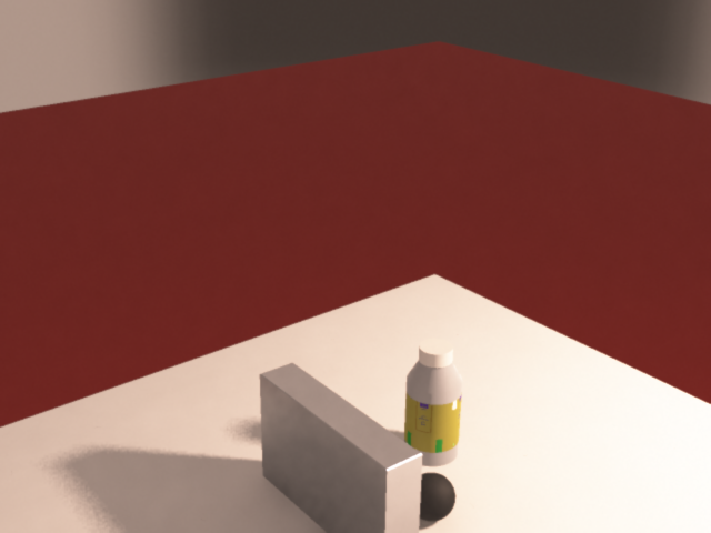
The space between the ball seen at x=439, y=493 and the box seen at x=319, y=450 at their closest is 29 mm.
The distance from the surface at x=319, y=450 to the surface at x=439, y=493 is 106 mm.
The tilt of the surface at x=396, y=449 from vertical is 90°.
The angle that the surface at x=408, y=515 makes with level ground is 90°.
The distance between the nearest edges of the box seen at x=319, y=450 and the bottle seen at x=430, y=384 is 87 mm.
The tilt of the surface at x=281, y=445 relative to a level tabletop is 90°.
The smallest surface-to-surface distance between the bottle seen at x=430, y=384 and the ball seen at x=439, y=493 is 50 mm.
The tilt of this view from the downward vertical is 66°.
